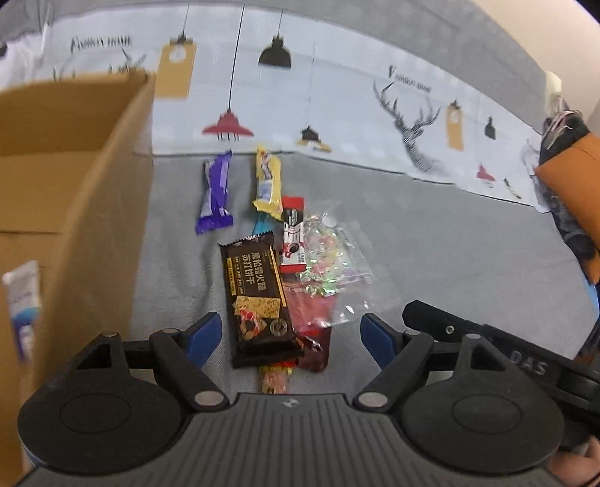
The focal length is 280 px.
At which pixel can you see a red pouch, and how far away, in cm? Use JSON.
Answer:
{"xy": [311, 321], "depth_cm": 24.1}

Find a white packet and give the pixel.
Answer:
(23,295)

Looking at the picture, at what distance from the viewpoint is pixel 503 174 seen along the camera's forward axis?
2.023ft

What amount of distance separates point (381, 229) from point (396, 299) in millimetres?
103

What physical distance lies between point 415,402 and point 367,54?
0.575 meters

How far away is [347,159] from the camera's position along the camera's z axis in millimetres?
424

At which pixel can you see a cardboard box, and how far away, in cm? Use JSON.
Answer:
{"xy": [89, 209], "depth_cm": 11.7}

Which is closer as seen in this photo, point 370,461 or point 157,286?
point 370,461

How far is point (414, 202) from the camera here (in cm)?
41.1

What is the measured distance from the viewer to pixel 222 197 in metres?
0.289

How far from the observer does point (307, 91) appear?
428mm

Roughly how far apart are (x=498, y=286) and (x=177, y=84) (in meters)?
0.599

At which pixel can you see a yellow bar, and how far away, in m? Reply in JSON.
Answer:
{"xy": [267, 181], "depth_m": 0.306}

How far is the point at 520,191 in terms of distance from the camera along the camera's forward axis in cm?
62.4

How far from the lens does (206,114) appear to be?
15.00 inches

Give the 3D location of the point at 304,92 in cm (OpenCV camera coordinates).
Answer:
(1.8, -27.3, 42.7)

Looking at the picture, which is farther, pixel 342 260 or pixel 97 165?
pixel 342 260

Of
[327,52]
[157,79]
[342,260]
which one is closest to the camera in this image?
[342,260]

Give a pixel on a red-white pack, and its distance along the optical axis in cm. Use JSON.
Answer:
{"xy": [294, 234], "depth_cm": 28.1}

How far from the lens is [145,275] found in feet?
0.763

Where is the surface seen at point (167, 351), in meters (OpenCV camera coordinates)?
(-0.041, 0.033, 0.080)

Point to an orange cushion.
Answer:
(574, 187)

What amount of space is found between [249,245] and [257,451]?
0.714ft
